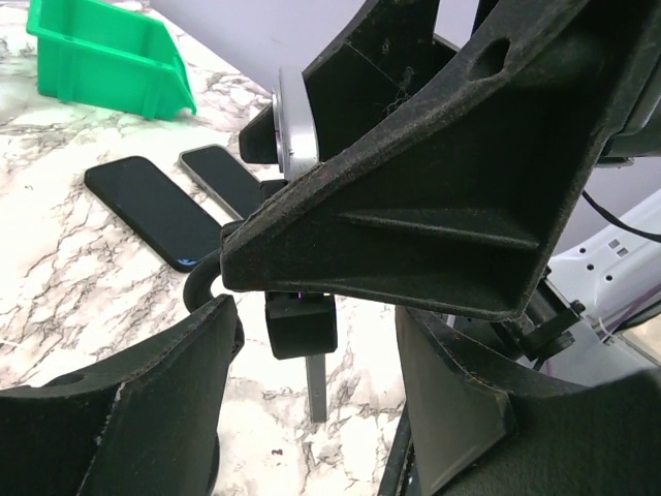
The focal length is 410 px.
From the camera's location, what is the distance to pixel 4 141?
39.3cm

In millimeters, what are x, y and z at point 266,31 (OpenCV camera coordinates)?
(-118, -392, 710)

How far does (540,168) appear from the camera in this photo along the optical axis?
0.296ft

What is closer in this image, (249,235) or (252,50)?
(249,235)

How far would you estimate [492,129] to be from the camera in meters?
0.09

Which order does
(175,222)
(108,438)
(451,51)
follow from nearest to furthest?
(108,438) < (451,51) < (175,222)

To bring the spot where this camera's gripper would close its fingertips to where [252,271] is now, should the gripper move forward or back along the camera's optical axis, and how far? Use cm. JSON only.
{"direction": "back", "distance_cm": 4.1}

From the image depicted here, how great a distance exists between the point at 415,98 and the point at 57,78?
0.51 m

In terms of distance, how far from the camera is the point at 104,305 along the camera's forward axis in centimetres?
33.5

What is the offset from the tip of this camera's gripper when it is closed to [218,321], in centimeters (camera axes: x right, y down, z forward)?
(-2.9, 0.3, -2.3)

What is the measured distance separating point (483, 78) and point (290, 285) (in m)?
0.07

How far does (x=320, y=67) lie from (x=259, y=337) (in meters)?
0.29

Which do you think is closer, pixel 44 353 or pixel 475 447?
pixel 475 447

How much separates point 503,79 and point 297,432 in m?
0.33

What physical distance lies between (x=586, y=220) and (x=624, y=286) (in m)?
0.35

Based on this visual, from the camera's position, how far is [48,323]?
305 millimetres

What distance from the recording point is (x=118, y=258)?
369 millimetres

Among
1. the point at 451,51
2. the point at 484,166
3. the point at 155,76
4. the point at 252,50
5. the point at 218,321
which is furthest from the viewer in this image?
the point at 252,50

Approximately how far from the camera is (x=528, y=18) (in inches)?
2.78

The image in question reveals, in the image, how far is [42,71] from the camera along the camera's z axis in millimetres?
439

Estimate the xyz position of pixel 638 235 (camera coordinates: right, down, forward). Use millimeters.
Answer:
(281, -17, 369)

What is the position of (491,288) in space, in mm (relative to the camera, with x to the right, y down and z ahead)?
(43, 10, 110)

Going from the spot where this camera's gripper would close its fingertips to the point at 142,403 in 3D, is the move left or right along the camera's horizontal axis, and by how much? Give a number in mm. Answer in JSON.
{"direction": "left", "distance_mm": 29}

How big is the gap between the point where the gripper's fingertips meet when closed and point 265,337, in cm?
25.7

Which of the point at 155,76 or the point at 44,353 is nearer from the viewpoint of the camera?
the point at 44,353

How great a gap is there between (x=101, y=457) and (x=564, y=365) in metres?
0.68

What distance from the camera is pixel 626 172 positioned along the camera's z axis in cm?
61.7
